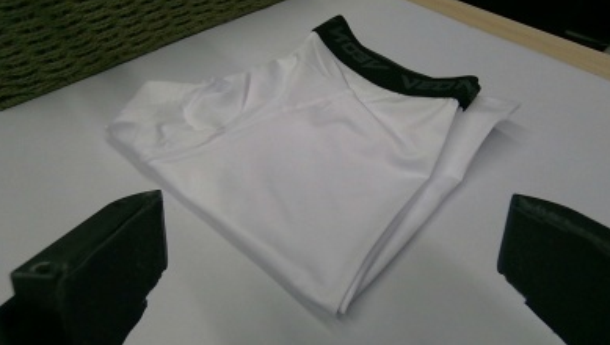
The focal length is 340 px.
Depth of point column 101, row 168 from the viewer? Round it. About 25 centimeters.
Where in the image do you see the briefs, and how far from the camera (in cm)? column 311, row 152, 25 centimeters
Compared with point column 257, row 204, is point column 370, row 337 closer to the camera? Yep.
